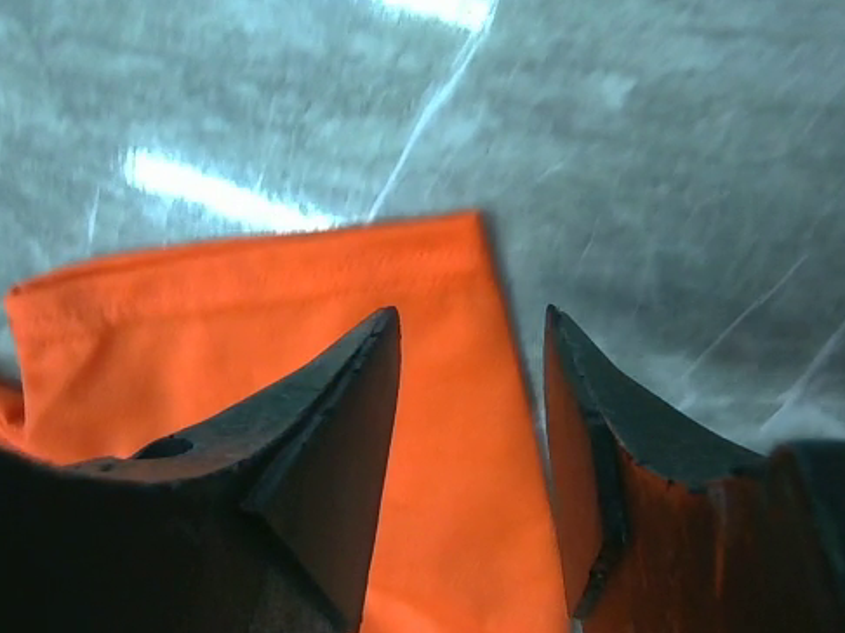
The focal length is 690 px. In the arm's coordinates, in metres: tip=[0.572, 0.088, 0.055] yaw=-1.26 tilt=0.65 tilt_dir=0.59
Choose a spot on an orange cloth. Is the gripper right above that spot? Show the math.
Orange cloth: pixel (141, 343)
Spot straight below the gripper: (501, 277)
Offset right in the image ≈ -0.110 m
Offset up in the image ≈ -0.026 m
Image right, in the arm's axes = (cos(yaw), sin(yaw)) = (cos(-1.26), sin(-1.26)) = (0.306, -0.952)
Image up, in the arm's axes = (-sin(yaw), cos(yaw)) = (0.952, 0.306)
Move = offset right × image right + offset up × image up = -0.110 × (0.306, -0.952) + (-0.026) × (0.952, 0.306) = (-0.058, 0.097) m
New position = tip + move = (0.572, 0.088) + (-0.058, 0.097) = (0.514, 0.185) m
Distance to move = √((-0.058)² + 0.097²) = 0.113 m
Lined up (within 0.02 m)? 0.113 ≥ 0.02, so no
